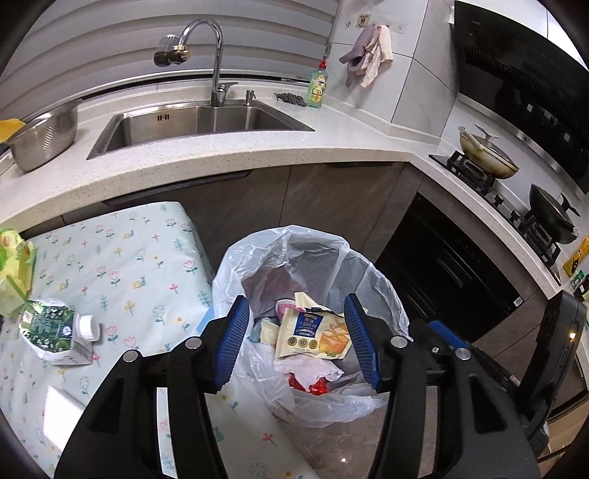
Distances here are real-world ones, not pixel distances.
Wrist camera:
I'd like to know the distance between the spot at (136, 270) and the spot at (353, 158). -> 54.7 cm
If I'm looking through this camera, how far away is the spot at (394, 206)? -> 86.2 cm
Which is the more faraway one, the spot at (394, 127) or the spot at (353, 158)? -> the spot at (394, 127)
Does the spot at (123, 245) fall at a range of less than 15 cm from the camera? Yes or no? -> no
What is the depth value of the spot at (451, 115)? -> 92.6 cm
The spot at (394, 127) to the spot at (123, 245), how far? -> 93.5 cm
Which of the spot at (136, 270) and the spot at (418, 182) is at the greater distance from the camera? -> the spot at (418, 182)
